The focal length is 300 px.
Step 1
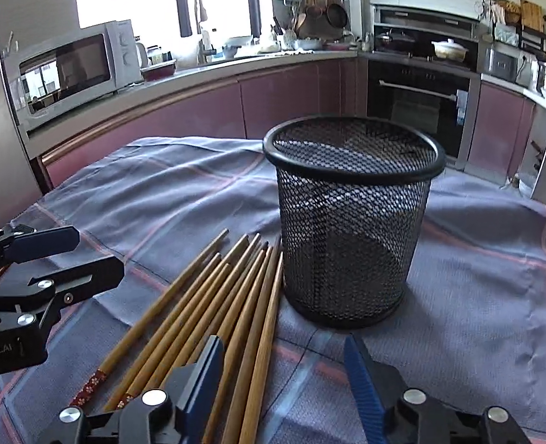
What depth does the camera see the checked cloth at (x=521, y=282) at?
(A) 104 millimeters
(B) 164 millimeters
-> B
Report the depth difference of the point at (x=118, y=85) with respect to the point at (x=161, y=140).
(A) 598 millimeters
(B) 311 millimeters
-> B
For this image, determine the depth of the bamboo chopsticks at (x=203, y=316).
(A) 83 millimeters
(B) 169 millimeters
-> B
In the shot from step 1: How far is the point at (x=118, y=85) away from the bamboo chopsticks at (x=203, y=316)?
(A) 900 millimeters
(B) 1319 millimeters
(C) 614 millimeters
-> A
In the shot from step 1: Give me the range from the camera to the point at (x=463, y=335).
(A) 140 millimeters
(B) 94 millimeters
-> A
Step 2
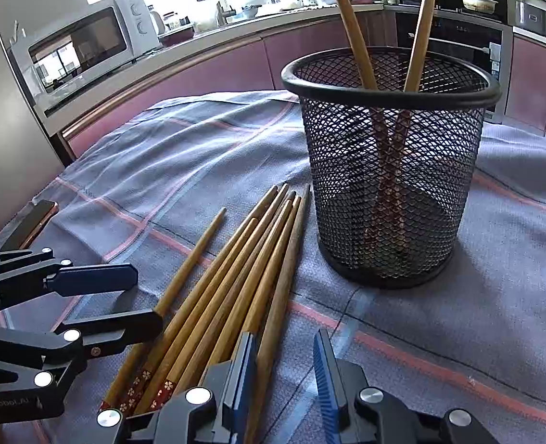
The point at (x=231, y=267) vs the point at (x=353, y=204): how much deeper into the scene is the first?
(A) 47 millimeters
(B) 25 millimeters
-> A
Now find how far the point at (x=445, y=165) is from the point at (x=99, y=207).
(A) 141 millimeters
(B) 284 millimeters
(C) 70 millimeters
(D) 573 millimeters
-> B
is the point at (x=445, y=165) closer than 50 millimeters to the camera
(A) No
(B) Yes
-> A
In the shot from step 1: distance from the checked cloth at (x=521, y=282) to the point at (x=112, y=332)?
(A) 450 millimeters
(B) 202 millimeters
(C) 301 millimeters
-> C
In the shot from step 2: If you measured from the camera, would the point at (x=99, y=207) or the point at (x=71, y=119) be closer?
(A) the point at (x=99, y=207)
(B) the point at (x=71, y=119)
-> A
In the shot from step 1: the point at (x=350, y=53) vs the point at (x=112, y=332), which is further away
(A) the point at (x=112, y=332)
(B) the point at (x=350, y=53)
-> B
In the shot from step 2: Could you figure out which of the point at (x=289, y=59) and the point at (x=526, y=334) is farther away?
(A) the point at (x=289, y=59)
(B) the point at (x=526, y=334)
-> A
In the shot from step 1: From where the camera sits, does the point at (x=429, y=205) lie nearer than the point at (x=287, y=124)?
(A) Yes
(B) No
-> B
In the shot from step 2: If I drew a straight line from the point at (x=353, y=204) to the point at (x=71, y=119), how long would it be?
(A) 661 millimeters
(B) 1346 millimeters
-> A
